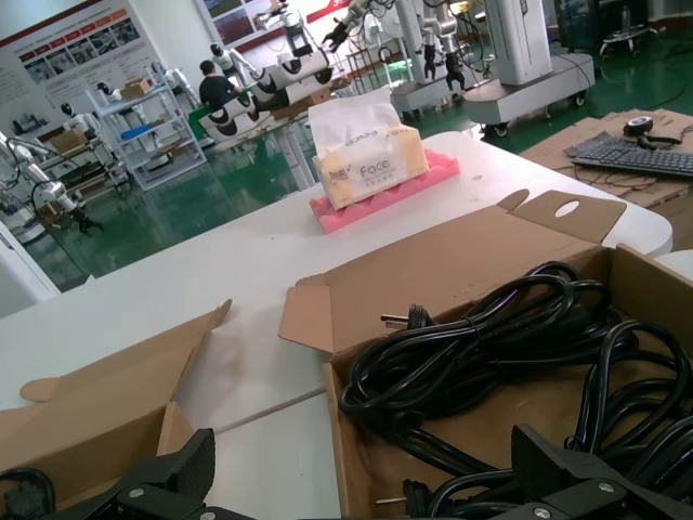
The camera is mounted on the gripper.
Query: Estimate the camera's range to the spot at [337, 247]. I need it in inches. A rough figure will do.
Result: Somewhere near 24 in.
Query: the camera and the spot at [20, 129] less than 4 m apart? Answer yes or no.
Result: no
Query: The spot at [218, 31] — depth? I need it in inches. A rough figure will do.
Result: It's roughly 207 in from the lens.
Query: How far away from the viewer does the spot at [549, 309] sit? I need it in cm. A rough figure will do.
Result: That's 30 cm.
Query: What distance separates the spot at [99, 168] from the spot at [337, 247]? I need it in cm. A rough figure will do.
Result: About 573 cm.
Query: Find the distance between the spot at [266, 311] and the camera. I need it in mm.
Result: Looks like 535 mm.
